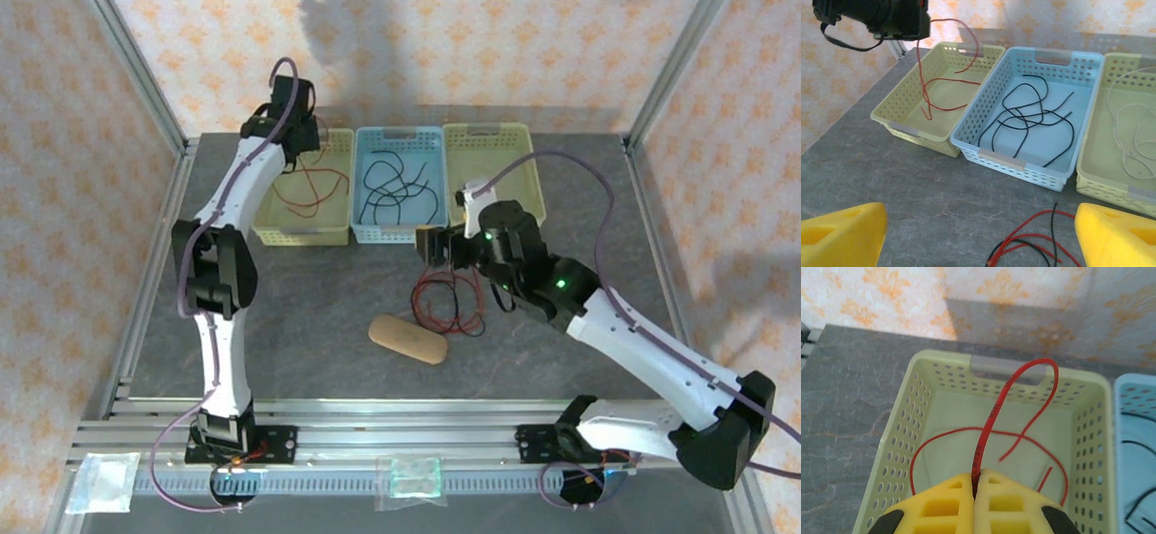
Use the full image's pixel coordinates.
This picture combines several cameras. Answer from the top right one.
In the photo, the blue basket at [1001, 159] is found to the right of the gripper.
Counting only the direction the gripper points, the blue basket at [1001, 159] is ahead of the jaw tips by 21.5 cm.
